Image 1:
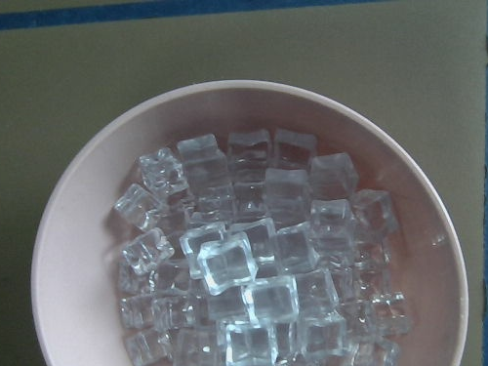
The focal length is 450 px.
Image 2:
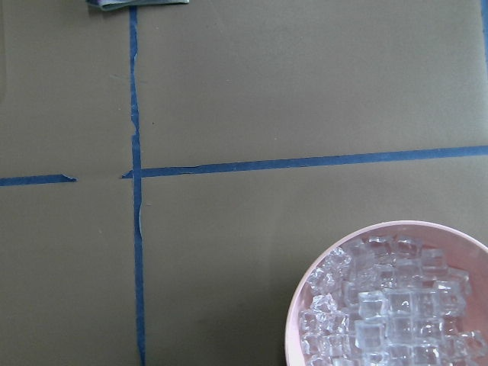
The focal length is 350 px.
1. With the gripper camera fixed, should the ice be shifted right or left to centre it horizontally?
left
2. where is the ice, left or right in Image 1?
right
